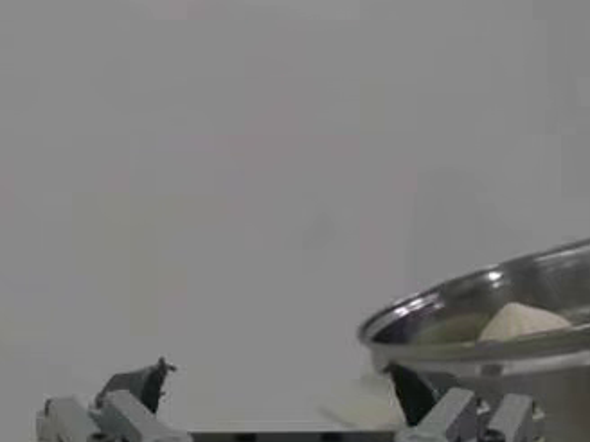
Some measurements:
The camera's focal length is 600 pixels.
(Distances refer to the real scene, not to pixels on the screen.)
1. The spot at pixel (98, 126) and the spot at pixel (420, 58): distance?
397 millimetres
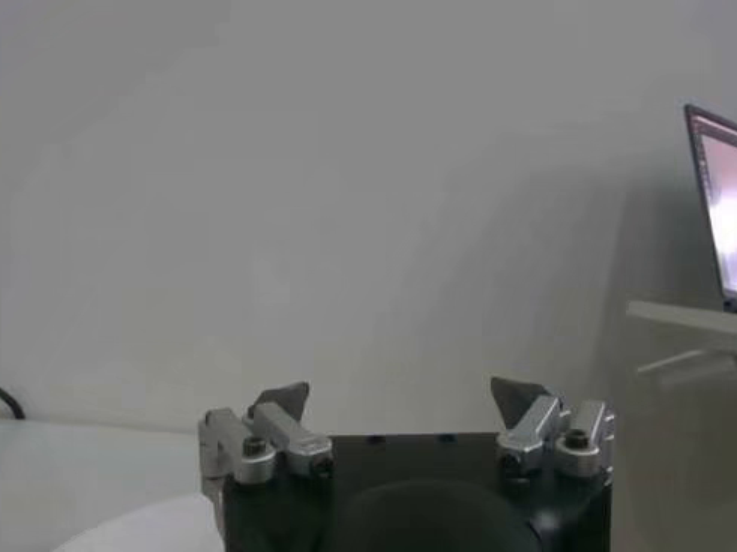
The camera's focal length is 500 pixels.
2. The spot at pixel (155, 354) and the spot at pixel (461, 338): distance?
339 millimetres
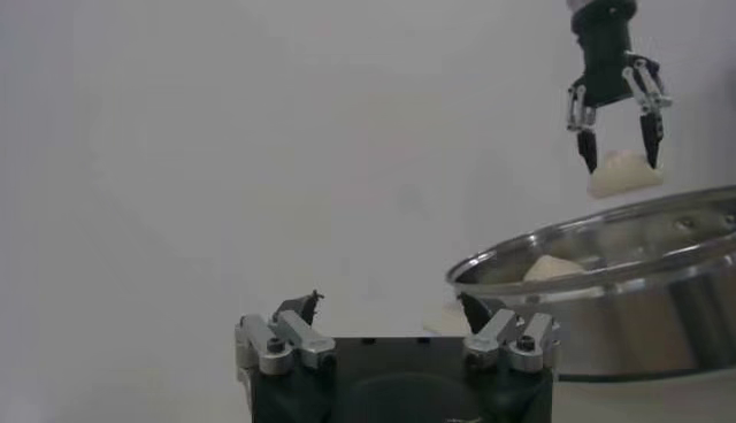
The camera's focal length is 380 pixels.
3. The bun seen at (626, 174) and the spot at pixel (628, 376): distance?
261 millimetres
